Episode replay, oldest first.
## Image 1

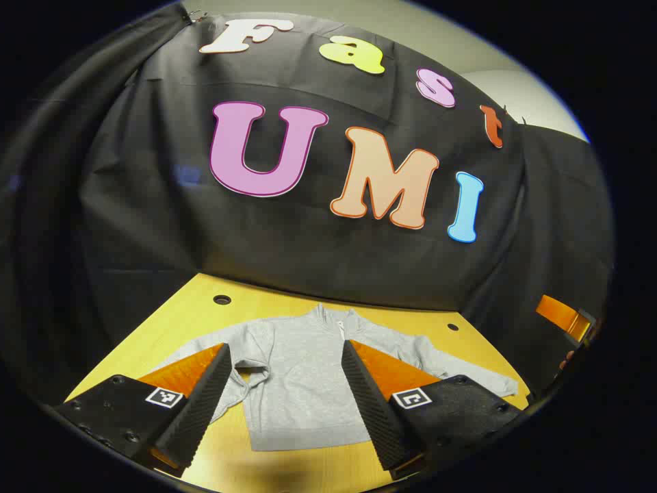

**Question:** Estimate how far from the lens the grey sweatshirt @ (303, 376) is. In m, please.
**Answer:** about 0.359 m

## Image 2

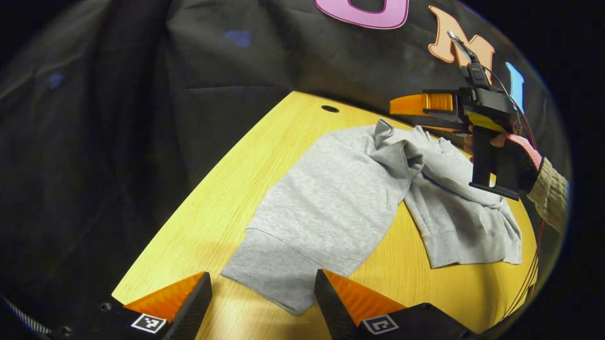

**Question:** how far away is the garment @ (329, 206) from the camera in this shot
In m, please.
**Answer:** about 0.242 m

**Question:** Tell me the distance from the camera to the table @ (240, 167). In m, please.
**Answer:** about 0.270 m

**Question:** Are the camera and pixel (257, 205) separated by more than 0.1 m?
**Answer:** yes

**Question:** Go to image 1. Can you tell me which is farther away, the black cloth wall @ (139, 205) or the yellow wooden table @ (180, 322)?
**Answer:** the black cloth wall

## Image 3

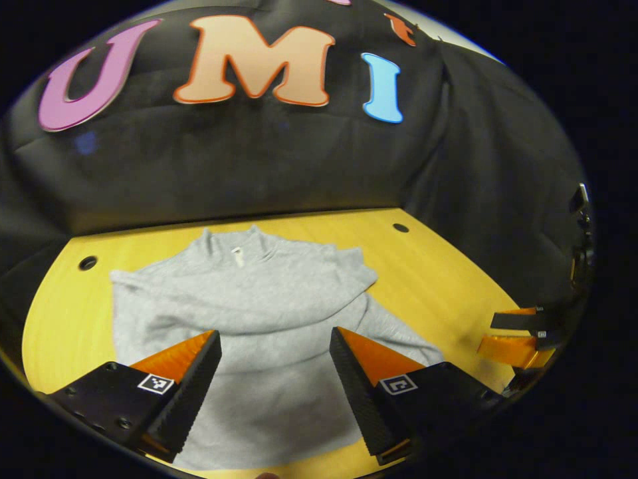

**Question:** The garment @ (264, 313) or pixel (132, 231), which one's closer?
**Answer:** the garment @ (264, 313)

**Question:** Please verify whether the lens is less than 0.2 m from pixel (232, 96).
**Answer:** no

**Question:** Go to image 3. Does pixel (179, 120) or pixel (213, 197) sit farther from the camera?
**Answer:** pixel (213, 197)

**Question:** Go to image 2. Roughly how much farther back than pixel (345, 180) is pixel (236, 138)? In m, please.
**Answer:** about 0.373 m

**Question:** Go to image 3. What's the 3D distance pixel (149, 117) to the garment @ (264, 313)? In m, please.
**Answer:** about 0.454 m

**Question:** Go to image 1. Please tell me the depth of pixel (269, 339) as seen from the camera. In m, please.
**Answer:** about 0.437 m

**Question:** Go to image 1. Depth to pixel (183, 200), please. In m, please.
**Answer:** about 0.521 m

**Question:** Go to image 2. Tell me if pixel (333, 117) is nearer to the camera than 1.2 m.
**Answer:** yes

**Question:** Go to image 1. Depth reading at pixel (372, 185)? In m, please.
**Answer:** about 0.586 m

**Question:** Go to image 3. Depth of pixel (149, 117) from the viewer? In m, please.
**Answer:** about 0.238 m

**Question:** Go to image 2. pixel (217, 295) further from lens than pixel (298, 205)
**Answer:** no

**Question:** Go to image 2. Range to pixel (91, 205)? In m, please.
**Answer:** about 0.242 m

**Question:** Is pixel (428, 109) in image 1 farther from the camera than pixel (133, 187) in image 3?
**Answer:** yes

